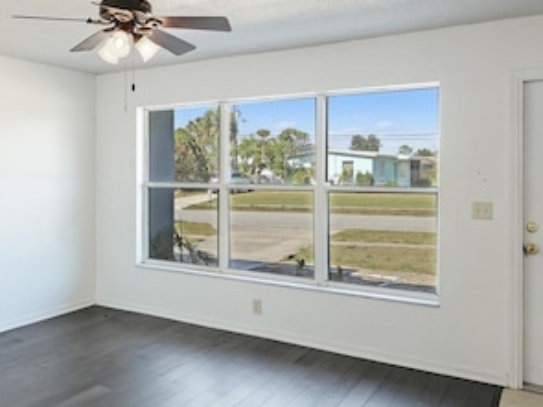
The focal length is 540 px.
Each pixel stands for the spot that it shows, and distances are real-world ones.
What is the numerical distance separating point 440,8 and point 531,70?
0.77 meters

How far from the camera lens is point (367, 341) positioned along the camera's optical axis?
4.36 m

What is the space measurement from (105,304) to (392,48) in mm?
3700

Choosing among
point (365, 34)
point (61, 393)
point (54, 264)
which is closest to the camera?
point (61, 393)

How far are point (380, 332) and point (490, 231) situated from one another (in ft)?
3.58

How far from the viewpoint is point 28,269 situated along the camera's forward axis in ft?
15.7

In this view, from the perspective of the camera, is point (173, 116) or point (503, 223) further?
point (173, 116)

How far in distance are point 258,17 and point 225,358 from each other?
8.21 feet

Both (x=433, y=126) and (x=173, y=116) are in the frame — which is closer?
(x=433, y=126)

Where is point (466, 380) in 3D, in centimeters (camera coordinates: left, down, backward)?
(-130, 120, -400)

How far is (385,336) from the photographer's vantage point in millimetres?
4292

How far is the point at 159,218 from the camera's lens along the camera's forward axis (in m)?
5.41

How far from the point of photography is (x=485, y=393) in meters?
3.80

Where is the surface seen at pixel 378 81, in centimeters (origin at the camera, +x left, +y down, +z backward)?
(-78, -93, -424)

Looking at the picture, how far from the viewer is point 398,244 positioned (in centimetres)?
440

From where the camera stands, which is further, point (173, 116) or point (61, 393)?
point (173, 116)

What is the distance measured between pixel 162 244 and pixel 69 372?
75.1 inches

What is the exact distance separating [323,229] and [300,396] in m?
1.47

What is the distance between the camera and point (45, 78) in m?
4.84

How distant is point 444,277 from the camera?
13.5 feet

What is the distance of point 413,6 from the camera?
136 inches

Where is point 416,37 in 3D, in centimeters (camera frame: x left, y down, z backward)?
(-103, -121, -410)

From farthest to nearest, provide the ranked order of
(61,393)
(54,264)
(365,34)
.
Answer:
1. (54,264)
2. (365,34)
3. (61,393)
